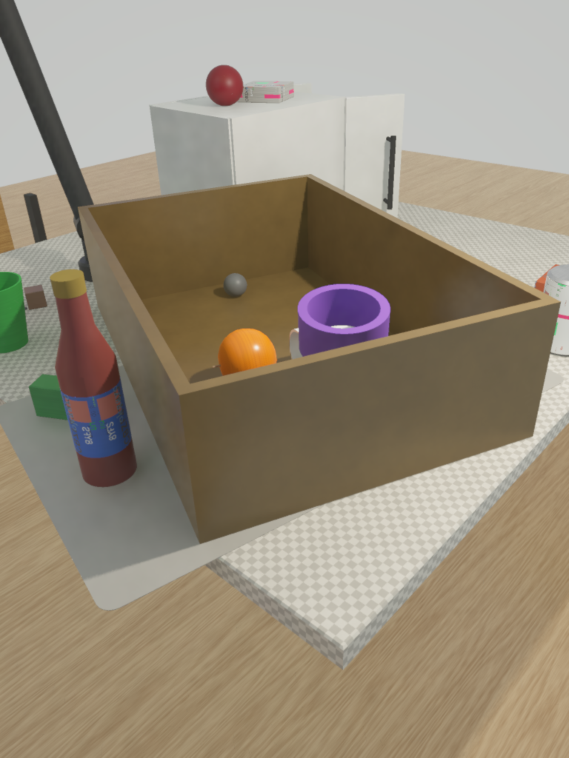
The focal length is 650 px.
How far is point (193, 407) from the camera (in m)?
0.540
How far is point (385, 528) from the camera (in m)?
0.629
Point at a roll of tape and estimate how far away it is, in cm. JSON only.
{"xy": [341, 312], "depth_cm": 71.7}
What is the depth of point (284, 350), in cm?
93.3
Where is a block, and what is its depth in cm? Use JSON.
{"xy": [35, 297], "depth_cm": 108.3}
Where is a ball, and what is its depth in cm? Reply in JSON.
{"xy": [224, 85], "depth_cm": 110.5}
